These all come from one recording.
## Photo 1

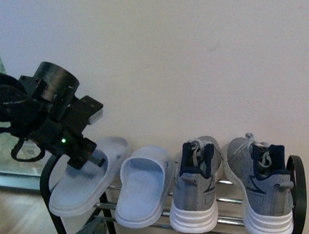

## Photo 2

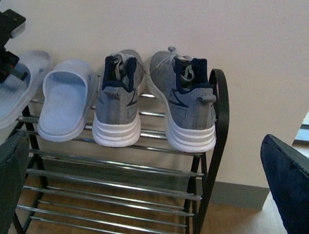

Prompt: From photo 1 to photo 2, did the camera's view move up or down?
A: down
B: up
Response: A

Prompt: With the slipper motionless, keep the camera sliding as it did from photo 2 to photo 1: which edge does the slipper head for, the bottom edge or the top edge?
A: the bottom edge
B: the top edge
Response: A

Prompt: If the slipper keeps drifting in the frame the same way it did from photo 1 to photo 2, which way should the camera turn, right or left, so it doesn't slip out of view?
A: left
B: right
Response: A

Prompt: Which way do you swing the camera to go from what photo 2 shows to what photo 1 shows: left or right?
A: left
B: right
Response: A

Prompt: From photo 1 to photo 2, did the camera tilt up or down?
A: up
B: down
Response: B

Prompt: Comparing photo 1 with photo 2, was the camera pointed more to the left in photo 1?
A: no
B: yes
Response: B

